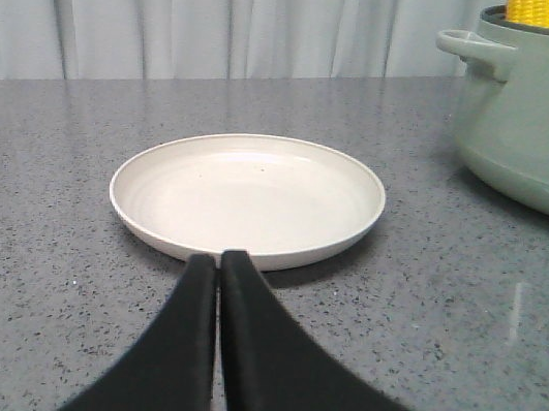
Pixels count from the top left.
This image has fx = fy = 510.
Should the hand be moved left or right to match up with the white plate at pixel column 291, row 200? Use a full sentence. To bring the tool in line with the white plate at pixel column 291, row 200, nudge it right.
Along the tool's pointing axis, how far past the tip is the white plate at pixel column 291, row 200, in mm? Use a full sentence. Moving straight along its axis, the tool tip reaches the level of the white plate at pixel column 291, row 200 after 250 millimeters.
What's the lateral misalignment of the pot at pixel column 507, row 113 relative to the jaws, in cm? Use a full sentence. Laterally, the pot at pixel column 507, row 113 lies away from the gripper tips by 21.1 centimeters right.
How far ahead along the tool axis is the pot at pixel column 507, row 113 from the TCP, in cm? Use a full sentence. Ignoring sideways offset, the pot at pixel column 507, row 113 is ahead of the fingertips along the gripper's pointing direction by 24.5 centimeters.
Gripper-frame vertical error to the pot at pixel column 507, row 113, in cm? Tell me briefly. Move the gripper 3.0 centimeters down.
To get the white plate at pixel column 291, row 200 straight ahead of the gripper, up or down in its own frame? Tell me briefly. You'd move down.
